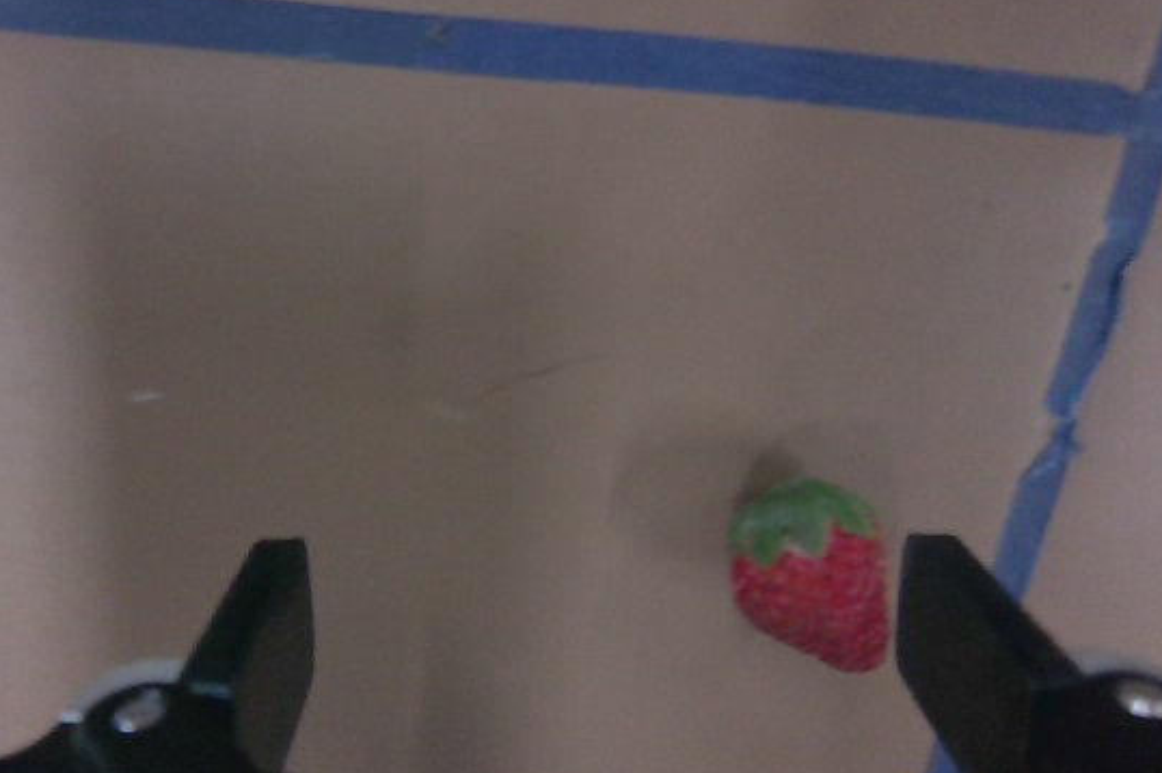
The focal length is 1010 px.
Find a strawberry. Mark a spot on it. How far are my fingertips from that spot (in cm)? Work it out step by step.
Where the fingertips would meet: at (602, 573), depth ≈ 15.9 cm
Strawberry: at (806, 543), depth ≈ 18.8 cm
Forward = object depth − fingertip depth = 18.8 − 15.9 = 2.9 cm
Right of the fingertips ≈ 4.0 cm
Down from the fingertips ≈ 0.1 cm
Straight-line distance = √(forward² + right² + down²) = √(2.9² + 4.0² + 0.1²) = 4.9 cm
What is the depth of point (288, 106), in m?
0.182
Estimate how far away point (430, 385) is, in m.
0.201
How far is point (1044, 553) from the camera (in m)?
0.221
